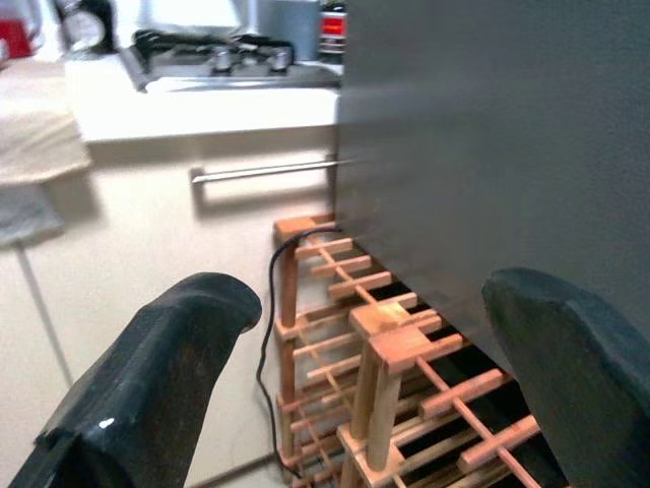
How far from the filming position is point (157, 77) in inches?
19.53

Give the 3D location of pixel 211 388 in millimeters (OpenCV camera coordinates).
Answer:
(-25, 30, 88)

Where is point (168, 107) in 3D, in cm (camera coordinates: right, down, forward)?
(-17.2, -14.9, 44.5)

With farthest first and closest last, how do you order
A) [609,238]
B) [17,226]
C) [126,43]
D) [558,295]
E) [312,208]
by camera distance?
[126,43], [312,208], [17,226], [609,238], [558,295]

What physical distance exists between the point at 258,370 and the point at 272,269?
21.4cm

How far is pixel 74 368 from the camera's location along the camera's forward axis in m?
0.555

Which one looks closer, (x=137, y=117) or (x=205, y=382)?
(x=205, y=382)

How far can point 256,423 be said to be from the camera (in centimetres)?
79.1

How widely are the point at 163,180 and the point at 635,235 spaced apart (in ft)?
1.478

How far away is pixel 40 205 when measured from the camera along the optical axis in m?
0.428

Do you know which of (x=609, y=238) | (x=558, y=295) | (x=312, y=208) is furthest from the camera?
(x=312, y=208)

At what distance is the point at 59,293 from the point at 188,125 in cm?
25.4

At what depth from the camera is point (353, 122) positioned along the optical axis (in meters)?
0.486

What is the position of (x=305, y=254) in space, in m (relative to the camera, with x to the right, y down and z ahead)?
(-0.030, 0.010, 0.530)

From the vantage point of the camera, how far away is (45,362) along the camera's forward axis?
0.532 meters

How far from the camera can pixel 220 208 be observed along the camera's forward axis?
537 mm

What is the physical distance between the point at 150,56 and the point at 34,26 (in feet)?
0.953

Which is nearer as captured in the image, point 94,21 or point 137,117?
point 137,117

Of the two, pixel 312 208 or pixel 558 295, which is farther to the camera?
pixel 312 208

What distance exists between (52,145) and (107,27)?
494 millimetres

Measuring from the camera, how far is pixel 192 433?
7.6 centimetres

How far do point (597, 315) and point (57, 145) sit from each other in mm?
465

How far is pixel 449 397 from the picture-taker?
329mm
